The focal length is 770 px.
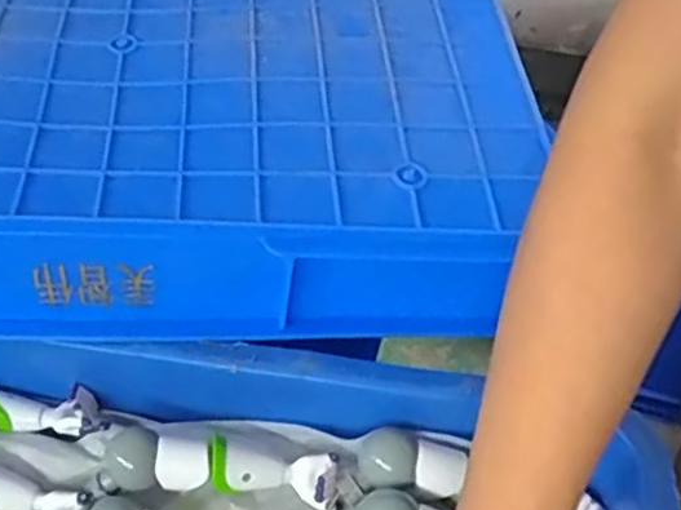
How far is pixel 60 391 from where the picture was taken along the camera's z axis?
18.56 inches

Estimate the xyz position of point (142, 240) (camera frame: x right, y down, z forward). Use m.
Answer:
(-0.108, -0.008, 0.407)

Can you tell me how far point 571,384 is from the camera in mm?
324

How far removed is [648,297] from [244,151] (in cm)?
22.7

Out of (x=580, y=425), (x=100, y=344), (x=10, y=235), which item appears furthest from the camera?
(x=100, y=344)

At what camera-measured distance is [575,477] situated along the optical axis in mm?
322

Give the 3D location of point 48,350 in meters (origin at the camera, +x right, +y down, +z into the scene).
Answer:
(-0.181, 0.059, 0.455)

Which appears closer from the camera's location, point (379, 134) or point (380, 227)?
point (380, 227)

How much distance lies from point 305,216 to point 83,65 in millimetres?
188

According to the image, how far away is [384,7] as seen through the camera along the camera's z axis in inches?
21.56

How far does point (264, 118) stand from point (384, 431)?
7.85 inches

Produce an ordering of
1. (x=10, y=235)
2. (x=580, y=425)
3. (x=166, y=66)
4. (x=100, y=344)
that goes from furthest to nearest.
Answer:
(x=166, y=66), (x=100, y=344), (x=10, y=235), (x=580, y=425)

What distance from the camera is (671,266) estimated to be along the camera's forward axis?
32.9 cm

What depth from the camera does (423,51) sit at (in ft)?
1.724

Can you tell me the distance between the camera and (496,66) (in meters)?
0.518

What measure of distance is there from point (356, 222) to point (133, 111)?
0.516 ft

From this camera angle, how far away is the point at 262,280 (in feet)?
1.425

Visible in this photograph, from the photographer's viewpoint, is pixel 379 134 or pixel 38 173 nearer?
pixel 38 173

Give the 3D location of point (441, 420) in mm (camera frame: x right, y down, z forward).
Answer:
(57, 96, 452)

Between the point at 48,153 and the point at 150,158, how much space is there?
0.193 feet

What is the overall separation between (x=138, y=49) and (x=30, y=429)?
0.255m

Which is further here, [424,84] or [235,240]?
[424,84]

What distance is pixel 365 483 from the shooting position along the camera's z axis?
1.447 ft
